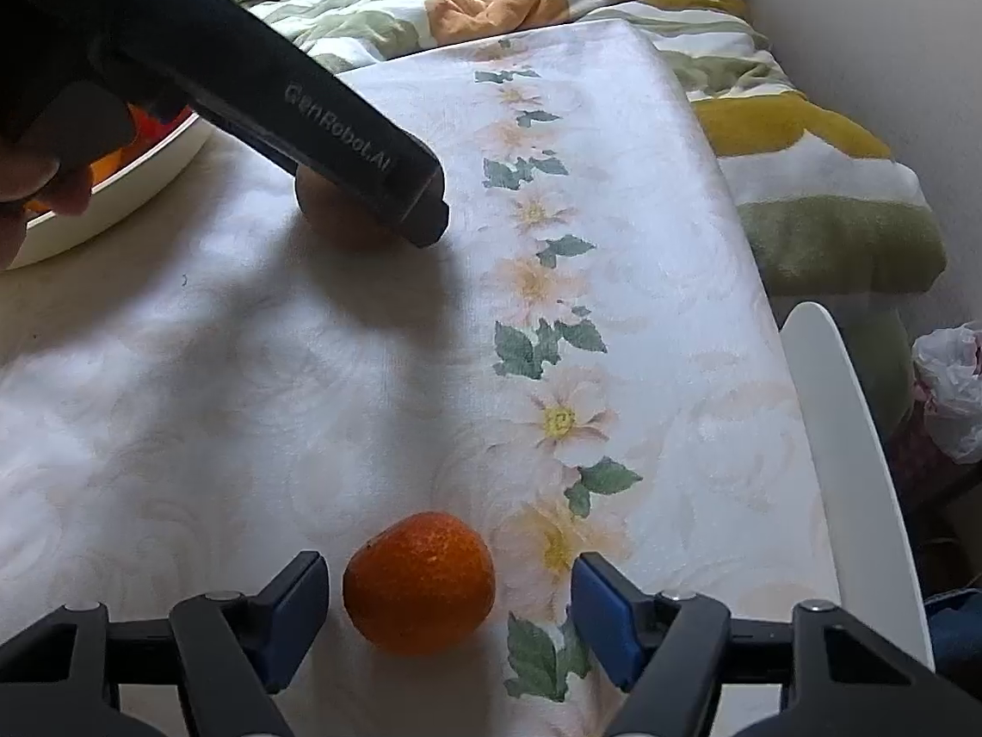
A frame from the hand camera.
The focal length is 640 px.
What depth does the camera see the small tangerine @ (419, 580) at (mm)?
Depth: 122 mm.

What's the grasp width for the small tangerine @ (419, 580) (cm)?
It's about 3.2 cm across.

